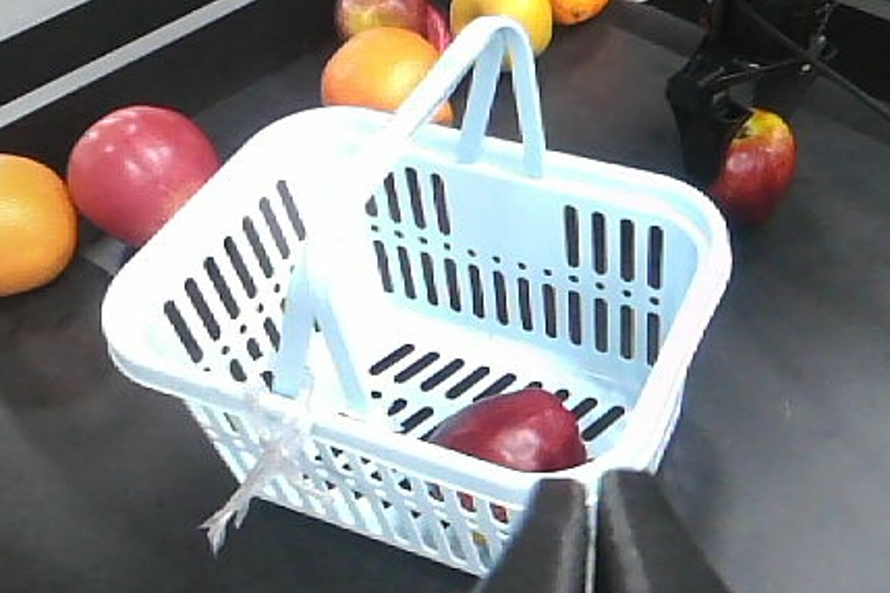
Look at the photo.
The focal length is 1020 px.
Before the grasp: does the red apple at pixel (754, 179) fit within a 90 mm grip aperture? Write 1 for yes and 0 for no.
1
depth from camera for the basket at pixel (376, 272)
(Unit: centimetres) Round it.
approx. 65 cm
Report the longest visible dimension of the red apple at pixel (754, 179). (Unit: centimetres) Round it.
approx. 7 cm
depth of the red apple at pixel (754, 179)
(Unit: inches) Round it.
approx. 26 in
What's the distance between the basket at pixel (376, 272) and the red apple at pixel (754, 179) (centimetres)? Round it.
approx. 25 cm
